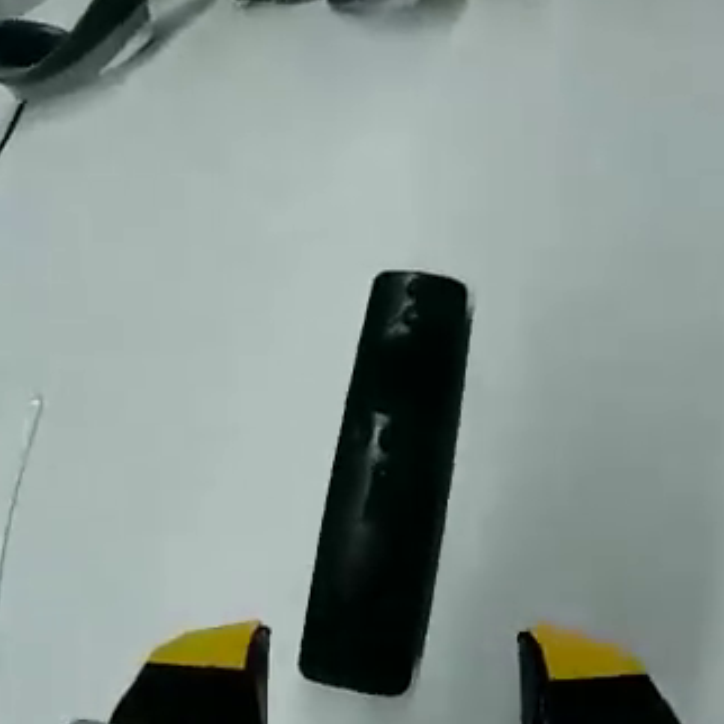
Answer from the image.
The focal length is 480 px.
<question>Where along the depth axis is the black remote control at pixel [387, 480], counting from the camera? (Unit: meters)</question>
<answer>0.16</answer>
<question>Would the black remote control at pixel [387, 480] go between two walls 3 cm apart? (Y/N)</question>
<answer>N.</answer>
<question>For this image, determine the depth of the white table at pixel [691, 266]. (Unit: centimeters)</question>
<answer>20</answer>
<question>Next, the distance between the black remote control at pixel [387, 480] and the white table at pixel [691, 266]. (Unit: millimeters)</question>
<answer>181</answer>
